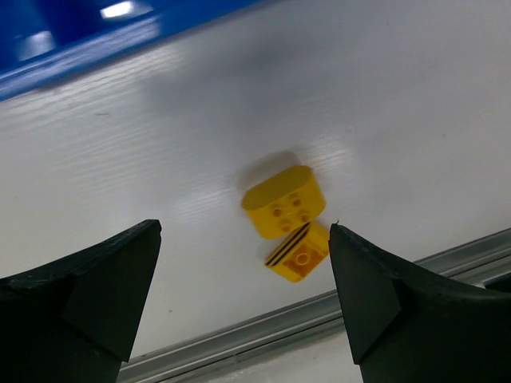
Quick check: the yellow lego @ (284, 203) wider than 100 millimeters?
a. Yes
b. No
b. No
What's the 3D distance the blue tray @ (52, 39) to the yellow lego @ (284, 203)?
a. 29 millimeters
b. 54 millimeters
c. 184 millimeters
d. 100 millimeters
c. 184 millimeters
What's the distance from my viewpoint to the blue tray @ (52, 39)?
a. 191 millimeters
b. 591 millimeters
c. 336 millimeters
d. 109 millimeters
a. 191 millimeters
